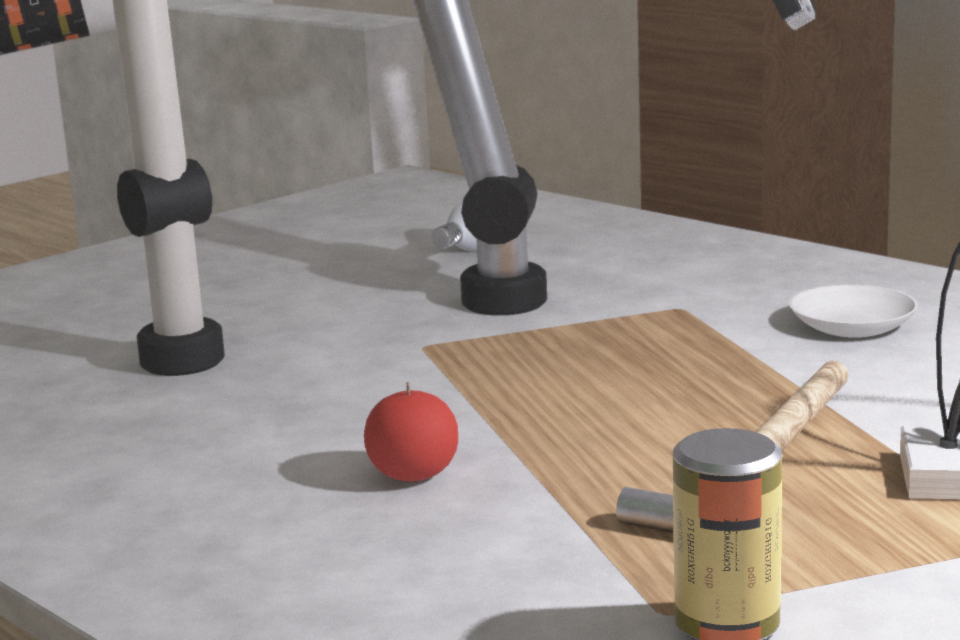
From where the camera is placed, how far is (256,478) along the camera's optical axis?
1306 mm

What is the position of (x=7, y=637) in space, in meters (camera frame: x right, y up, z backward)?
(-0.792, -0.532, -2.782)

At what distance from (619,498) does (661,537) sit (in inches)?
1.60

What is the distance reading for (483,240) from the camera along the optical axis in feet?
5.408

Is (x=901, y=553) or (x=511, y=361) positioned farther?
(x=511, y=361)

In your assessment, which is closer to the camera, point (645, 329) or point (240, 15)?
point (645, 329)

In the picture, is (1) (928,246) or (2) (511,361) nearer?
(2) (511,361)

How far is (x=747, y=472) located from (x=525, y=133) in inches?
181.57

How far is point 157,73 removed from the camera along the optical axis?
1.474 meters

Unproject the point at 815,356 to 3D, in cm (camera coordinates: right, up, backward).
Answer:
(30.5, -3.3, -151.0)

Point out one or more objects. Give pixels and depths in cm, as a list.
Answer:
- gear [801, 16]: 155.7 cm

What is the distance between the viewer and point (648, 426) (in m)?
1.369

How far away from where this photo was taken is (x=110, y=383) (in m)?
1.531

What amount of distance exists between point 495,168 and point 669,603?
2.161 feet

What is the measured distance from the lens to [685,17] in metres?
3.014

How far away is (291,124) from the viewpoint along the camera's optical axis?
250.1cm

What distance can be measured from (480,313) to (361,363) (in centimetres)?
17.2

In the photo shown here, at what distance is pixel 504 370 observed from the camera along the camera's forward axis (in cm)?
151.3
